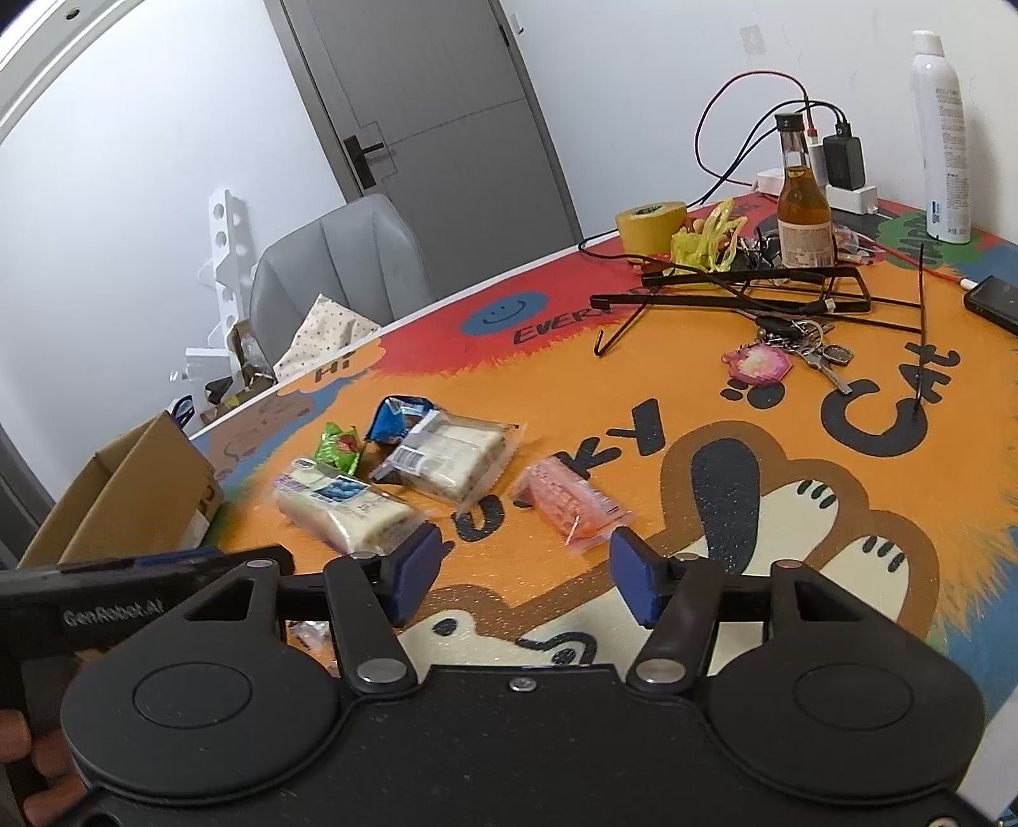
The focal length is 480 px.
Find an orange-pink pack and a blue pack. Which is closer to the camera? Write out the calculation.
Orange-pink pack: at (570, 500), depth ≈ 22.2 cm
Blue pack: at (398, 417), depth ≈ 34.0 cm
Depths: 22.2 < 34.0
Closer to the camera: orange-pink pack
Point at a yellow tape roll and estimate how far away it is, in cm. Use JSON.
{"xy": [649, 226], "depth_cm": 44.7}
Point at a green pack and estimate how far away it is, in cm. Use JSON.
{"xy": [338, 446], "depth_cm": 32.4}
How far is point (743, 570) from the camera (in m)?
0.179
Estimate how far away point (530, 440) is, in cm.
30.3
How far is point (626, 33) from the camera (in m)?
0.859
